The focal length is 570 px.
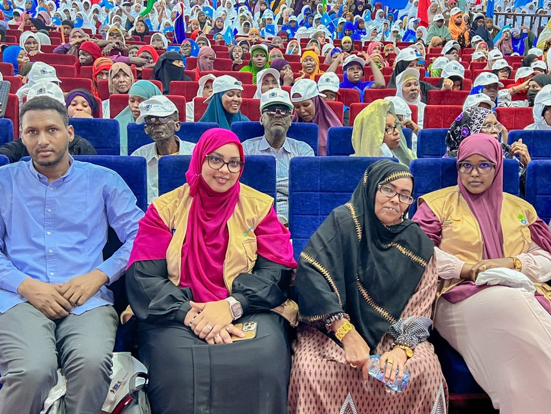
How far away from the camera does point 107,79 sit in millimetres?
5142

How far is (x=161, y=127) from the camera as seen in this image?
2.91 m

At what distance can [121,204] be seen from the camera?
202cm

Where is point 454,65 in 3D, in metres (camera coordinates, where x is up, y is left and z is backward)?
(1.41, -1.79, -5.56)

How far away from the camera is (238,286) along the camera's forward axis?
1.82 meters

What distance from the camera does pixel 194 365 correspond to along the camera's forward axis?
162 centimetres

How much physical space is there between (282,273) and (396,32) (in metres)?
11.0

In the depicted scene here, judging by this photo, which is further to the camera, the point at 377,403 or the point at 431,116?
the point at 431,116

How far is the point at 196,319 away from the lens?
1.72 metres

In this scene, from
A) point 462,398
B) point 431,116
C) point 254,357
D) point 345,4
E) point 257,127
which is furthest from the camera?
point 345,4

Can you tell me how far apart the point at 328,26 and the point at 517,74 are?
7499 millimetres

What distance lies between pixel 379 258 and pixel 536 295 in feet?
1.81

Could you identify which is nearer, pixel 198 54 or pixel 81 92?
pixel 81 92

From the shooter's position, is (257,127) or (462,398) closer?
(462,398)

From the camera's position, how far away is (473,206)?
81.4 inches

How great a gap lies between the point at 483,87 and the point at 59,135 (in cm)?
352

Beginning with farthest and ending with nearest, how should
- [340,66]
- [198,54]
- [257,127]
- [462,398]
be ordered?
1. [198,54]
2. [340,66]
3. [257,127]
4. [462,398]

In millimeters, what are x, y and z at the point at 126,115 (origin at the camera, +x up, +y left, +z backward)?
(612, 996, -3873)

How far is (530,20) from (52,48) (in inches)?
401

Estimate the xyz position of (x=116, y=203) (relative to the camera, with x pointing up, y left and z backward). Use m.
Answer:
(0.01, 0.55, -2.02)

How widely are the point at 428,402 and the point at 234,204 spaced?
2.87 ft

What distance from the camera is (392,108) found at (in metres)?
3.06

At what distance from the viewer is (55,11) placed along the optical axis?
1248 centimetres
